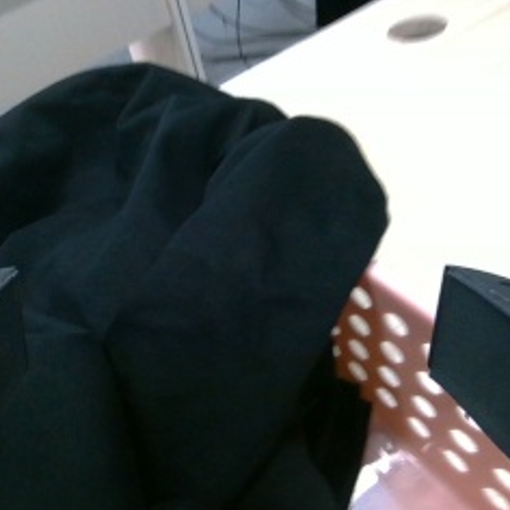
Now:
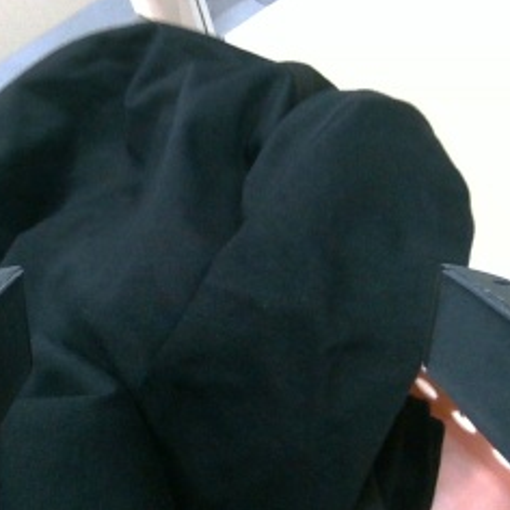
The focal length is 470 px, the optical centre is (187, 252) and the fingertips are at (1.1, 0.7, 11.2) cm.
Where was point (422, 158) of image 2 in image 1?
[345, 165]
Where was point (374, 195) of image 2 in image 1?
[305, 188]
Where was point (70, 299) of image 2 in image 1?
[54, 281]
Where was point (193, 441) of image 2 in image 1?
[147, 376]
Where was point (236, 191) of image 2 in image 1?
[200, 191]
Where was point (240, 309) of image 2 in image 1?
[192, 266]
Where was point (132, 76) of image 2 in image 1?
[125, 105]
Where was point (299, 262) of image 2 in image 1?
[241, 231]
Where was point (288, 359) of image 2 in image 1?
[228, 308]
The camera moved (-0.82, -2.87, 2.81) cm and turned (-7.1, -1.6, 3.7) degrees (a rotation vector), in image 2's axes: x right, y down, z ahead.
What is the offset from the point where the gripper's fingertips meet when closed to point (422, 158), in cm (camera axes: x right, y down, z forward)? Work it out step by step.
Match in image 1: (345, 165)
Lens distortion: small
Corrected for the turn = (345, 165) rotated by (7.1, 1.6, -3.7) degrees = (357, 91)
Disparity in y = 91 - 158 = -67 px
Pixels from centre = 91 - 252 = -161 px
Depth = (focal length * move down - pixels from centre * move ahead) / disparity = (470 * (-2.87) - (-161) * 2.81) / (-67) = (-1348.9 - (-452.41)) / (-67) = -896.49 / (-67) = 13.4 cm
Right of the camera = (x - centre x) * depth / focal length = (422 - 187) * 13.4 / 470 = 6.7 cm
Down from the camera = (y - centre y) * depth / focal length = (158 - 252) * 13.4 / 470 = -2.7 cm
Offset = (right, down, depth) - fingertips = (6.7, -2.7, 13.4) - (1.1, 0.7, 11.2) = (5.6, -3.4, 2.2) cm
Would closing now pinch that exact spot? no
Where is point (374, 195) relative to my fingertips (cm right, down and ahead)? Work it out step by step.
Match in image 1: (305, 188)
Lens distortion: small
Corrected for the turn = (305, 188) rotated by (7.1, 1.6, -3.7) degrees = (316, 118)
Disparity in y = 118 - 195 = -77 px
Pixels from centre = 118 - 252 = -134 px
Depth = (focal length * move down - pixels from centre * move ahead) / disparity = (470 * (-2.87) - (-134) * 2.81) / (-77) = (-1348.9 - (-376.54)) / (-77) = -972.36 / (-77) = 12.6 cm
Right of the camera = (x - centre x) * depth / focal length = (374 - 187) * 12.6 / 470 = 5.0 cm
Down from the camera = (y - centre y) * depth / focal length = (195 - 252) * 12.6 / 470 = -1.5 cm
Offset = (right, down, depth) - fingertips = (5.0, -1.5, 12.6) - (1.1, 0.7, 11.2) = (3.9, -2.2, 1.4) cm
Would closing now pinch that exact spot? no
